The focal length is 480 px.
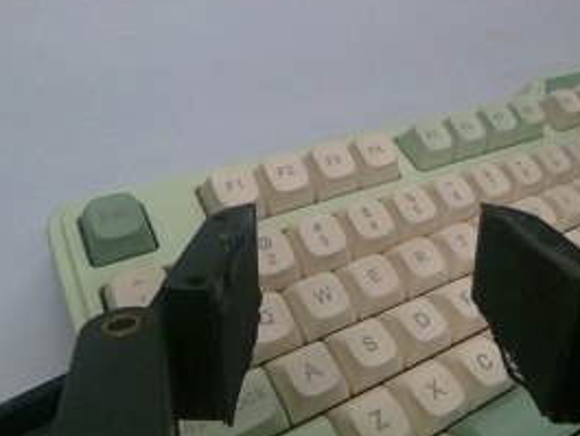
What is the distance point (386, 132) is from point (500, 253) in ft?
0.38

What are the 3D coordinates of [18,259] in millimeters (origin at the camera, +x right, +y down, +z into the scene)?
(-96, 15, 174)

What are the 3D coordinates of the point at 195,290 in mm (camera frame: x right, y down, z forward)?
(-14, 11, 72)

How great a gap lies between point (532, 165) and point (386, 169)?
0.210 ft

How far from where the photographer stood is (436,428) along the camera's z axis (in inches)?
4.76

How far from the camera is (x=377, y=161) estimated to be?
0.17 meters

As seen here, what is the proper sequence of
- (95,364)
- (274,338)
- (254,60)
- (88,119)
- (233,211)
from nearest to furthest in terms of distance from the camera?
(95,364)
(233,211)
(274,338)
(88,119)
(254,60)

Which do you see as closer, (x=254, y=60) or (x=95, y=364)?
(x=95, y=364)

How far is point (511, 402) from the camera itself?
0.13 metres

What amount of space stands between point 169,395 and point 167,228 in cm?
10.0

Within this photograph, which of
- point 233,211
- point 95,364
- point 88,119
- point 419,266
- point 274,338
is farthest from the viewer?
point 88,119

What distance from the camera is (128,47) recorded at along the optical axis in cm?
27.5

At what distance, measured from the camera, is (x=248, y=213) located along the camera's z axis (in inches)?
3.86

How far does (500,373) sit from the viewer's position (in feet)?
0.42

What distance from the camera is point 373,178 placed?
6.95 inches

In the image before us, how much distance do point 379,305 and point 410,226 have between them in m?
0.03

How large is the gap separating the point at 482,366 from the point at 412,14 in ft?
0.98

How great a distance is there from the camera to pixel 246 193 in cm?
15.5

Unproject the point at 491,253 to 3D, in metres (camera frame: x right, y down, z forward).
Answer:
(0.041, 0.007, 0.093)

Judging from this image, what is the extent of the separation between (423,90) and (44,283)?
22.5 centimetres

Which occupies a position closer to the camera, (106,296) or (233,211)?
(233,211)

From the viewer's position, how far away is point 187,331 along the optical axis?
0.239 feet

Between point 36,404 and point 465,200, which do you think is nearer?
point 36,404
